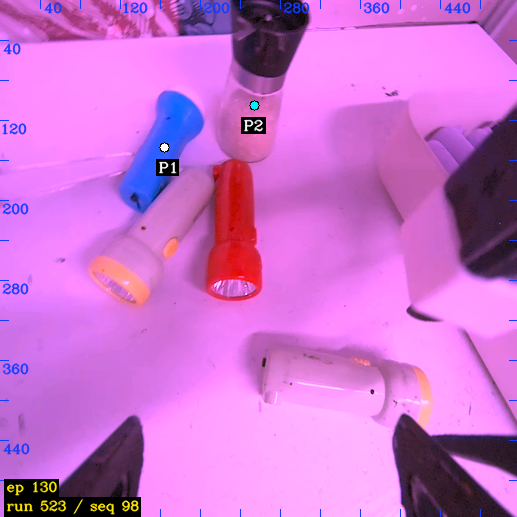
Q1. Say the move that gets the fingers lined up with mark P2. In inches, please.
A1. 0.4 in left, 3.2 in up.

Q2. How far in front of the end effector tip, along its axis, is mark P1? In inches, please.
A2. Approximately 8.4 in.

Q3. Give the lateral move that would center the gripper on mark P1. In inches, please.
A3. 3.5 in left.

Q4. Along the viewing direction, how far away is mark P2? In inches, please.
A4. Approximately 10.5 in.

